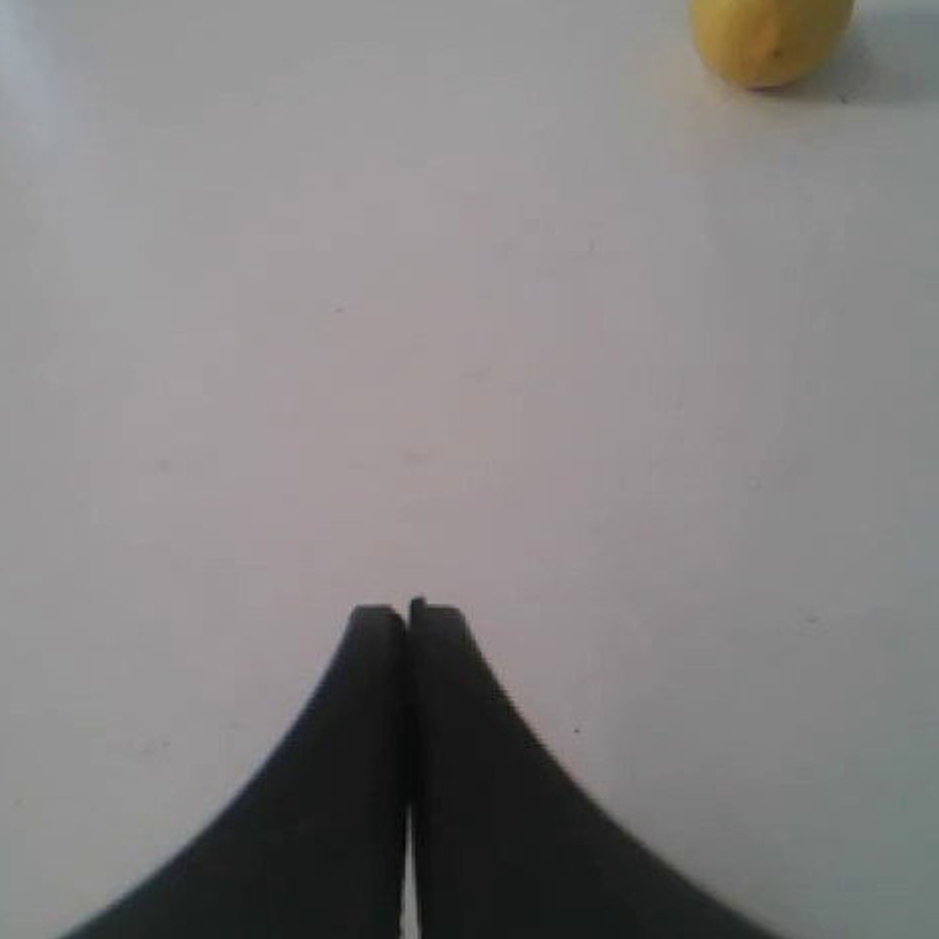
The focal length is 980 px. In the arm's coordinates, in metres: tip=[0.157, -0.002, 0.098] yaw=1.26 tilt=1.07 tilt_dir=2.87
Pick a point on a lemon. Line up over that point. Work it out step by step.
Lemon: at (775, 23)
Where the gripper would land: (435, 913)
Gap right in the image ≈ 0.124 m
Gap up in the image ≈ 0.268 m
Image right, in the arm's axes = (cos(yaw), sin(yaw)) = (cos(1.26), sin(1.26)) = (0.306, 0.952)
Image up, in the arm's axes = (-sin(yaw), cos(yaw)) = (-0.952, 0.306)
Move = gap right × image right + gap up × image up = 0.124 × (0.306, 0.952) + 0.268 × (-0.952, 0.306) = (-0.217, 0.200) m
Target = tip + move = (0.157, -0.002) + (-0.217, 0.200) = (-0.060, 0.198) m
Distance to move = √((-0.217)² + 0.200²) = 0.295 m
Lined up already (within 0.02 m)? 0.295 ≥ 0.02, so no
